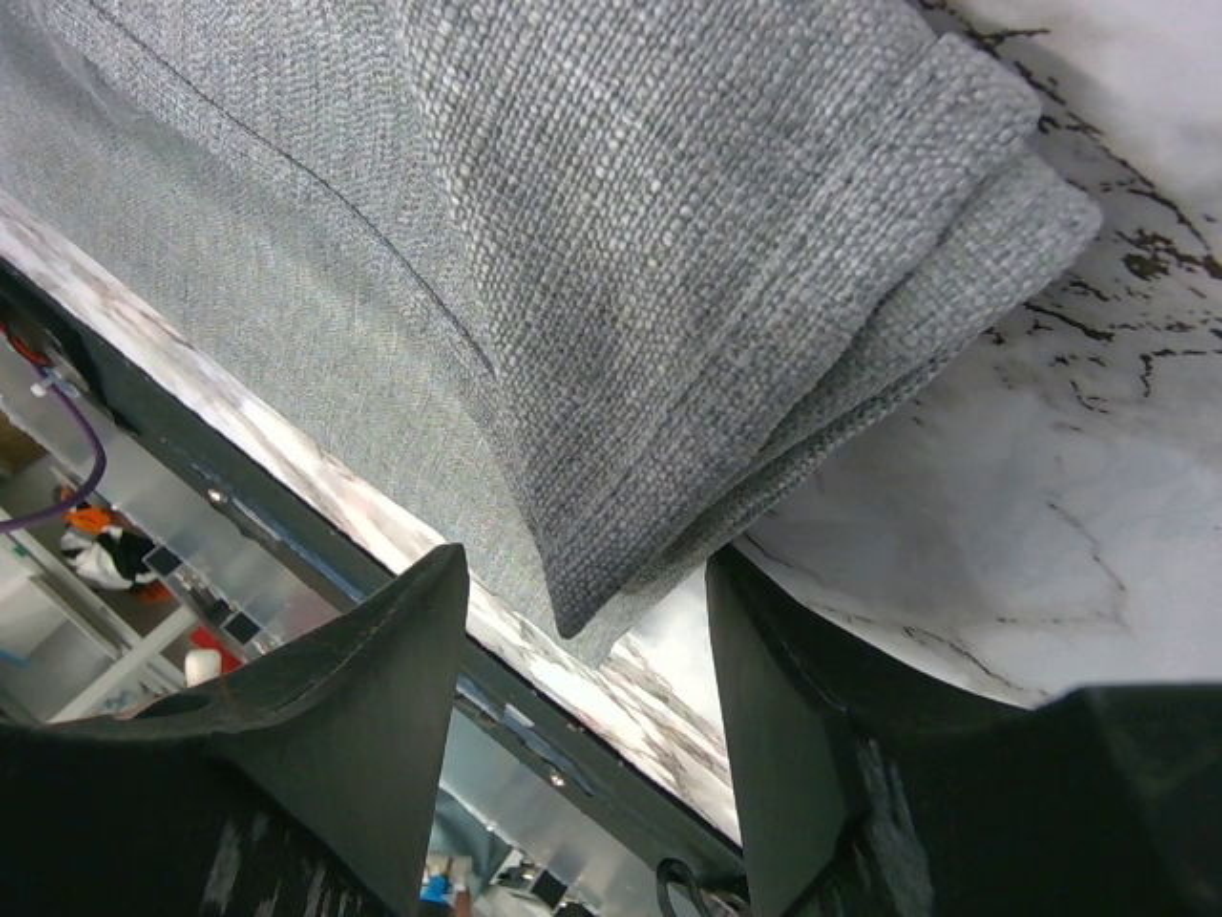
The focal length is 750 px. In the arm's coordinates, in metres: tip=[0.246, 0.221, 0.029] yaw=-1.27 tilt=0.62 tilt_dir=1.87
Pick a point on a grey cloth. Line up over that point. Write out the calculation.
Grey cloth: pixel (579, 268)
Going straight down, the gripper lands at: (632, 506)
Gap right in the picture ≈ 0.002 m
Gap up in the picture ≈ 0.070 m
Picture right, in the arm's axes = (cos(yaw), sin(yaw)) = (cos(-1.27), sin(-1.27)) = (0.296, -0.955)
Picture up, in the arm's axes = (-sin(yaw), cos(yaw)) = (0.955, 0.296)
Move = gap right * picture right + gap up * picture up = 0.002 * (0.296, -0.955) + 0.070 * (0.955, 0.296) = (0.067, 0.019) m
New position = tip + move = (0.246, 0.221) + (0.067, 0.019) = (0.313, 0.240) m
Length of the move = sqrt(0.067^2 + 0.019^2) = 0.070 m
Lined up already (within 0.02 m)? 0.070 >= 0.02, so no
